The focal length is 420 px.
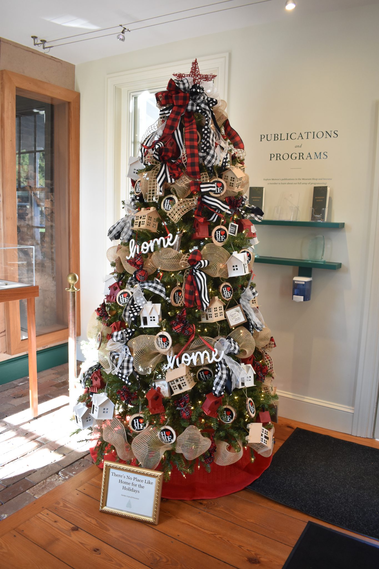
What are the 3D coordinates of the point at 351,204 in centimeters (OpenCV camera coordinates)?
(95, -47, 249)

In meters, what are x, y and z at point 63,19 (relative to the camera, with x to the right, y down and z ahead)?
(-0.80, -1.70, 2.71)

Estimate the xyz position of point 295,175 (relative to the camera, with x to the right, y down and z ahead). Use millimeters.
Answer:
(661, -681, 2635)

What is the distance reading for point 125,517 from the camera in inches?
73.1

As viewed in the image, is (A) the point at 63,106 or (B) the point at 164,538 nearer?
(B) the point at 164,538

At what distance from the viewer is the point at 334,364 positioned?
2.64m

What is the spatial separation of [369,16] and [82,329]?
10.3 feet

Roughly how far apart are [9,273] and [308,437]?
6.98 ft

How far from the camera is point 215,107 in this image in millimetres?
1994

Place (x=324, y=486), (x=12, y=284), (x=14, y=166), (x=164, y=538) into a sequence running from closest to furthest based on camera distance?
(x=164, y=538), (x=324, y=486), (x=12, y=284), (x=14, y=166)

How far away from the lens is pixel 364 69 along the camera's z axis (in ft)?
7.79

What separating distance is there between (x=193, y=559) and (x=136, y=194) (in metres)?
1.59

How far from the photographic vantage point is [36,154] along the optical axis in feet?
11.1

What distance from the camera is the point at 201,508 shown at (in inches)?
76.2

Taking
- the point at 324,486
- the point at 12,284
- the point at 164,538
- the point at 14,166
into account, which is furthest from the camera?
the point at 14,166

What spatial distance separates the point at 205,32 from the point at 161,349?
2219 millimetres

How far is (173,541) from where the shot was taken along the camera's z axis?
173 cm

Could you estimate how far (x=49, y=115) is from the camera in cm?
346

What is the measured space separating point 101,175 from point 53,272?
928 mm

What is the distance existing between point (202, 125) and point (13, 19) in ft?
5.67

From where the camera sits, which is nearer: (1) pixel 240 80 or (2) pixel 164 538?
(2) pixel 164 538

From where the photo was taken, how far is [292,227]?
2701mm
